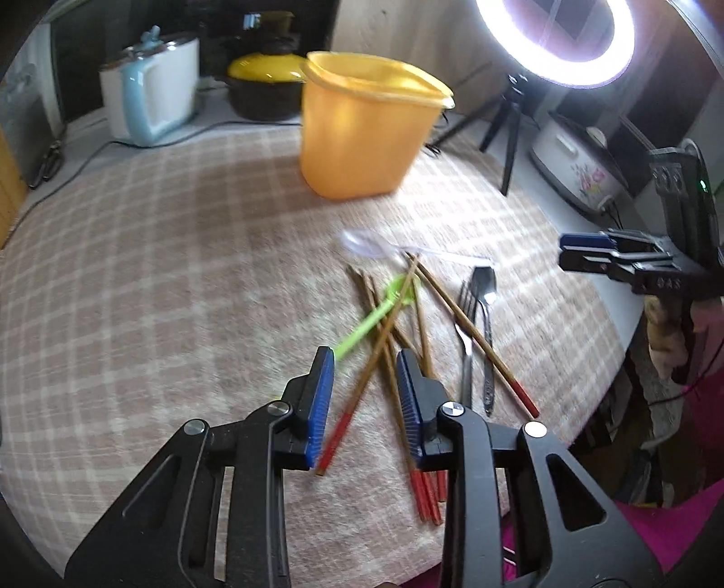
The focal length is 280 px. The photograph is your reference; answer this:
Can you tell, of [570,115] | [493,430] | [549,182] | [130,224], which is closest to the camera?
[493,430]

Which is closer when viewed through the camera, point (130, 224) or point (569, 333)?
point (130, 224)

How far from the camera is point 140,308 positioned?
0.184 m

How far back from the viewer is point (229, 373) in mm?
183

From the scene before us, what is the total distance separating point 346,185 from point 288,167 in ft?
0.299

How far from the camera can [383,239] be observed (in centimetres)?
28.6

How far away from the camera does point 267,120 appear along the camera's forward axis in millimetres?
364

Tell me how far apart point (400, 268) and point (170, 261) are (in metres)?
0.222

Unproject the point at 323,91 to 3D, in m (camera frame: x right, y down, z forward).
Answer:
(-0.032, -0.160, 0.186)

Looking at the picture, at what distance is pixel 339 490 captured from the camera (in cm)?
15.8

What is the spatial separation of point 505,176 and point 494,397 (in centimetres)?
35.3

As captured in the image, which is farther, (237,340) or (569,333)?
(569,333)

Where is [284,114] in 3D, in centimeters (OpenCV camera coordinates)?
(-12.2, -26.9, 36.4)

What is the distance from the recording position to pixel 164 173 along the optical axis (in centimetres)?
26.4

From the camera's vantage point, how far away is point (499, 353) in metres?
0.249

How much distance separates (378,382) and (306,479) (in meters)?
0.094

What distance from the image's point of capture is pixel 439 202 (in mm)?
347

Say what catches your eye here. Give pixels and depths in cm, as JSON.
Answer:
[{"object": "checked cloth", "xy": [158, 271], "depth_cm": 20.5}, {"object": "red-tipped chopsticks", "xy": [388, 343], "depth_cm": 22.5}]
